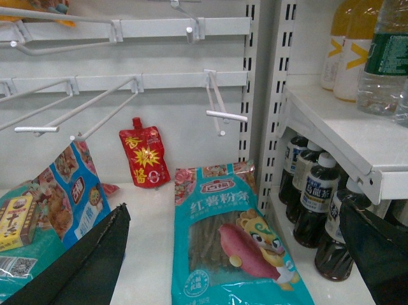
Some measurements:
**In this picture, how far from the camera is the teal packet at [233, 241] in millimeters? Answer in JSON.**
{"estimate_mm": 427}

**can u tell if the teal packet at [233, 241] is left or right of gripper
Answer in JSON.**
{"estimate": "right"}

